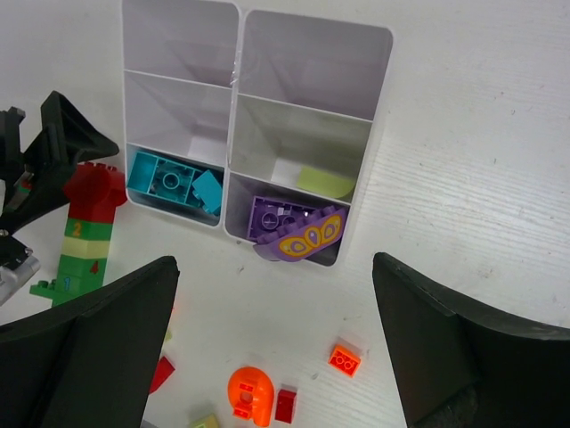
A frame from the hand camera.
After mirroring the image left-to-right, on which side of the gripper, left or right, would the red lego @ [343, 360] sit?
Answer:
left
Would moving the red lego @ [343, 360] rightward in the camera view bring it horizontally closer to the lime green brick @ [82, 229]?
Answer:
no
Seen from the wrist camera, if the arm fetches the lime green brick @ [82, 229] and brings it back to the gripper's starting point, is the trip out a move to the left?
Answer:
yes
